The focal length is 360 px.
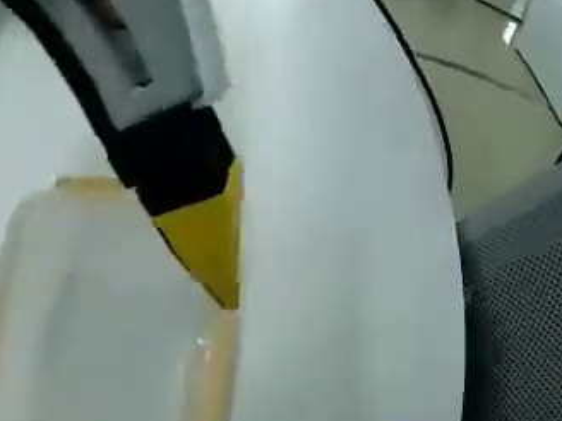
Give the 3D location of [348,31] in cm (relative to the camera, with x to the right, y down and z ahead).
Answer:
(8.6, -19.8, 36.7)

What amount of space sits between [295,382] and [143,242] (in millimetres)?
125

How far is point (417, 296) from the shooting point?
21.8 cm

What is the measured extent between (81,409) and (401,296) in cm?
20.4

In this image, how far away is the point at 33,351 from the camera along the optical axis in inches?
6.65

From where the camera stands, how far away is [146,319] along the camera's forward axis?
0.190 metres

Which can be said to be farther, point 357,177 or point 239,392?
point 357,177

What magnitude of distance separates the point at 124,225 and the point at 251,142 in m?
0.108

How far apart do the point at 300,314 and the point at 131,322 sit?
0.324 ft

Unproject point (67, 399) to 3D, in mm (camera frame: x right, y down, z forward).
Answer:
(-117, 107, 159)

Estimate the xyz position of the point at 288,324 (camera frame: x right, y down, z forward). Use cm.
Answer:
(0.6, 6.4, 20.0)

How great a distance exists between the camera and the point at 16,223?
0.692ft

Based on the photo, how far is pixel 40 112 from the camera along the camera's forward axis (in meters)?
0.269

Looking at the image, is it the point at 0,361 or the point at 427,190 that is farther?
the point at 427,190

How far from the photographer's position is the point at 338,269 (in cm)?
22.0

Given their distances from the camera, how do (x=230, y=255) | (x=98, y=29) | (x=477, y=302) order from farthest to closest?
(x=477, y=302) → (x=230, y=255) → (x=98, y=29)

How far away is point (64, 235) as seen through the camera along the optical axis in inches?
8.28

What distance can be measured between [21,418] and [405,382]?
232 millimetres

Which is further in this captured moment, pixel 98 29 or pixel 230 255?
pixel 230 255

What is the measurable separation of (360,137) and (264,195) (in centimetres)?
9.7

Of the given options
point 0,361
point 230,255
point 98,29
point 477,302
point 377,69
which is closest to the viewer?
point 98,29

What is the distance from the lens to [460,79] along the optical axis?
1.729 metres

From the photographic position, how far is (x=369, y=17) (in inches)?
15.47
